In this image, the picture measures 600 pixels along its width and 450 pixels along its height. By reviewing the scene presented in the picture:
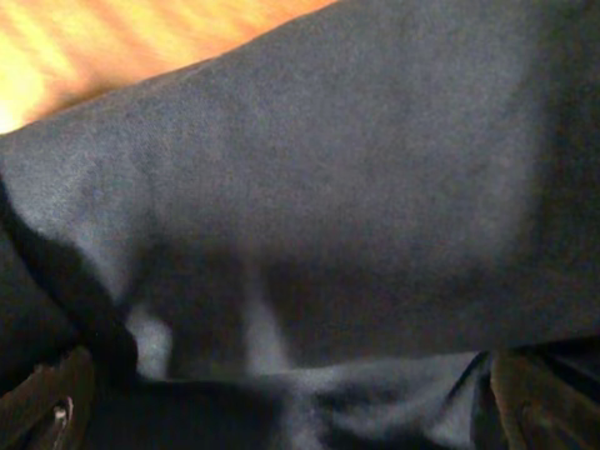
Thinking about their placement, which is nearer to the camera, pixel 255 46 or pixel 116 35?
pixel 255 46

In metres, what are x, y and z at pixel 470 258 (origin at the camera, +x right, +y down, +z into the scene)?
(0.035, 0.007, 0.084)

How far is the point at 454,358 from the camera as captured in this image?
0.104m

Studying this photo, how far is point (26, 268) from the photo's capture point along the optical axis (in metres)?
0.081

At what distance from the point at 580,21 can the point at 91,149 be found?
103 millimetres

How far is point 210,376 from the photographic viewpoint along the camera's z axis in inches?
3.77

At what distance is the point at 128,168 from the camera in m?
0.081

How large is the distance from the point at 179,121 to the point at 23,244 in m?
0.041

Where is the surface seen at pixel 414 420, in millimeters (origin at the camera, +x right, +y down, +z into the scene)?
(30, 52, 109)

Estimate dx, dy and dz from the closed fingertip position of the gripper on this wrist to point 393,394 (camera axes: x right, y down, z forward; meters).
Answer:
(0.027, 0.010, 0.012)

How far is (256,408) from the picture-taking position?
0.357 feet

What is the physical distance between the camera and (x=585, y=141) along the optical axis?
0.270 ft

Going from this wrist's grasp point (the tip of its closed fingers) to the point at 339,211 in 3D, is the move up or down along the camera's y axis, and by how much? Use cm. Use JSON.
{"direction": "up", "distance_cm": 3.7}

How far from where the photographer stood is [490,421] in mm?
100

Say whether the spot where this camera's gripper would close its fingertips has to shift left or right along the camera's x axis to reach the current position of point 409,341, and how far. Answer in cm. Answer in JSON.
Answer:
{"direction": "right", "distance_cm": 2.7}

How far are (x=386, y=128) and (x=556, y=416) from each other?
6.1cm

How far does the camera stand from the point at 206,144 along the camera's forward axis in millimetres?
83

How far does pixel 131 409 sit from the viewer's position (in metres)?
0.098

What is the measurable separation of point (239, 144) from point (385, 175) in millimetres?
31

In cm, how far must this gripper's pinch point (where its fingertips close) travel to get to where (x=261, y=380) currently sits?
1.6

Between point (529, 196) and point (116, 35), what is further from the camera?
point (116, 35)

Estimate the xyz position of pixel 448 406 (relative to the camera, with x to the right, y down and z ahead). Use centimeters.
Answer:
(3.9, 4.7, 10.6)

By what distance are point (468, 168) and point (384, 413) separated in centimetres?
6.8
